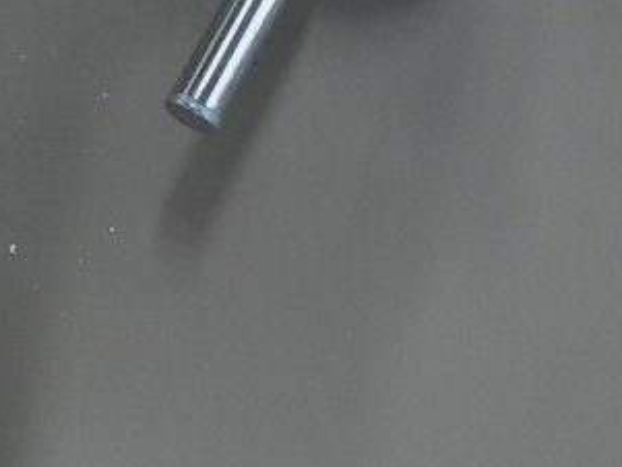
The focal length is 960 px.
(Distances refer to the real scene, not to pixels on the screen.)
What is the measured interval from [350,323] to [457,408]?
52mm

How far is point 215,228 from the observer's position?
0.357 metres

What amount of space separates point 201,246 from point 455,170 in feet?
0.331

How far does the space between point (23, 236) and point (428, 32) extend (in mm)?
172

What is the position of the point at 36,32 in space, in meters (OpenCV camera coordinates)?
(-0.103, -0.076, 0.351)

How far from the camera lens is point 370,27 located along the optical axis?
37.0 centimetres

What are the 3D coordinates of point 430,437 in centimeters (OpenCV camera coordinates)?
(4.5, 7.7, 36.6)

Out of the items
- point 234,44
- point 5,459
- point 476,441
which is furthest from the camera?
point 476,441

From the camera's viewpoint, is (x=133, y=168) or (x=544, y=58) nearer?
(x=133, y=168)

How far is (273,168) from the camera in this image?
362mm

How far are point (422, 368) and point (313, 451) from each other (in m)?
0.052

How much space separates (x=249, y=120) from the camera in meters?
0.361

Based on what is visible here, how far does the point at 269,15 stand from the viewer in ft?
1.027

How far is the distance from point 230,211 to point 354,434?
96 millimetres

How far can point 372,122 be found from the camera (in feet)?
1.210

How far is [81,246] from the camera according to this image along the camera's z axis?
1.145 ft

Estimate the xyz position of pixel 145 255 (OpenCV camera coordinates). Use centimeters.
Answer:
(-6.2, 0.8, 35.3)

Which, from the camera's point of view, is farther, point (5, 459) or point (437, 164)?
point (437, 164)

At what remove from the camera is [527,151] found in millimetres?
377

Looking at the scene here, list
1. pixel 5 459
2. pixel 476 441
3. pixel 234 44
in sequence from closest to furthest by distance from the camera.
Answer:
pixel 234 44 < pixel 5 459 < pixel 476 441

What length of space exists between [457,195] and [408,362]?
0.066m

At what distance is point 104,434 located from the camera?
1.136 ft
